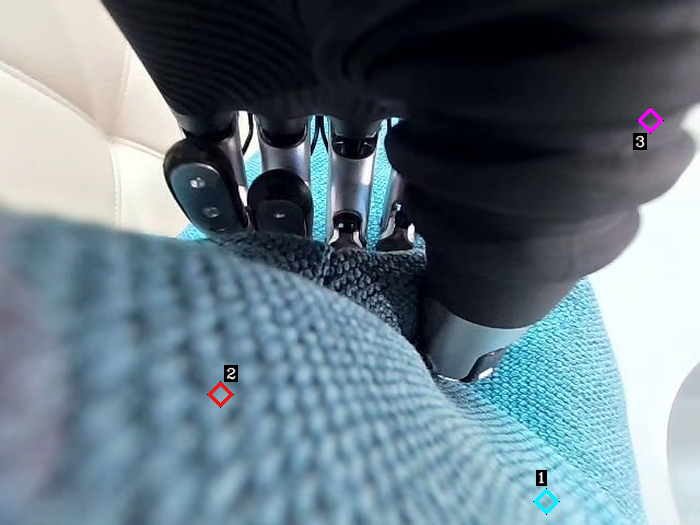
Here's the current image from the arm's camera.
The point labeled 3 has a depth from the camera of 49 millimetres.
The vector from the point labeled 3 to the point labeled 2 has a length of 74 millimetres.
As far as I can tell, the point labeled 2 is 45 millimetres from the camera.
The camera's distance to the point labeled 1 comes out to 70 millimetres.
